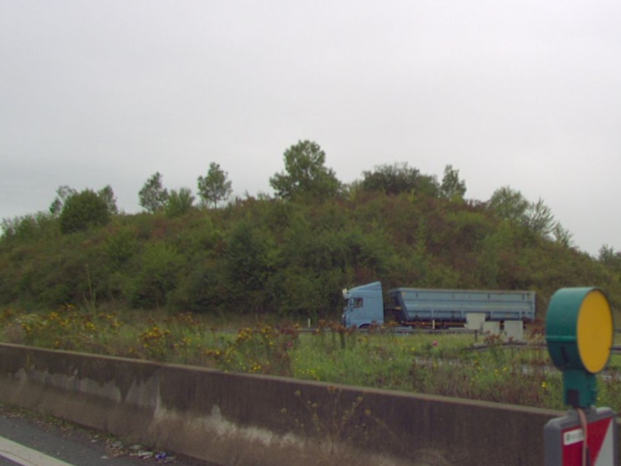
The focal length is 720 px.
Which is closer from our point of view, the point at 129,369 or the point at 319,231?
the point at 129,369

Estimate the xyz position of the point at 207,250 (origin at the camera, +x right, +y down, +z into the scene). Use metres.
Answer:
(-9.67, 1.66, 69.42)

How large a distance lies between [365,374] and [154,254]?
6202 cm

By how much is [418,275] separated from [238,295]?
15.6 meters

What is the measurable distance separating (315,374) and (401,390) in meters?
0.73

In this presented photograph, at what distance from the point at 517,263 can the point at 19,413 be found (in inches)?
2537

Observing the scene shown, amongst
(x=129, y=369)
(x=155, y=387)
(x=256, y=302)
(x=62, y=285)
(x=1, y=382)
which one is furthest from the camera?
(x=62, y=285)

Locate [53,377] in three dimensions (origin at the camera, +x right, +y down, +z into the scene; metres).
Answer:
(-3.23, 1.78, 9.29)

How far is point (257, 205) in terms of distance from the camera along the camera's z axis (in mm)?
74617

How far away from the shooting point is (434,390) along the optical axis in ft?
19.6

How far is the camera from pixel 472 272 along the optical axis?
6520 cm

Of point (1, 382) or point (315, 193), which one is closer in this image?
point (1, 382)

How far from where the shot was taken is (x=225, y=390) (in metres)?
6.30

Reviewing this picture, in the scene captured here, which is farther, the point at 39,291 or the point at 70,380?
the point at 39,291

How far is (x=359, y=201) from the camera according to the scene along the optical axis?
7880 centimetres

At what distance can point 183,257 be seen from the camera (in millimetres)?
68313

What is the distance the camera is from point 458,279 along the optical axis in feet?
204

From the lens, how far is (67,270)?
7656cm

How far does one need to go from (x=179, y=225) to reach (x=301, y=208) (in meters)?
13.1

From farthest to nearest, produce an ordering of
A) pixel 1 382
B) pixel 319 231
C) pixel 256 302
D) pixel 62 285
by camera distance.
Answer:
pixel 62 285 → pixel 319 231 → pixel 256 302 → pixel 1 382

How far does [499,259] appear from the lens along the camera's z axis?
64934 mm

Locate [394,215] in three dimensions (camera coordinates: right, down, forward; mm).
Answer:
(8524, -1763, 72299)

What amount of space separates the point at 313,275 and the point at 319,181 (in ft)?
65.4
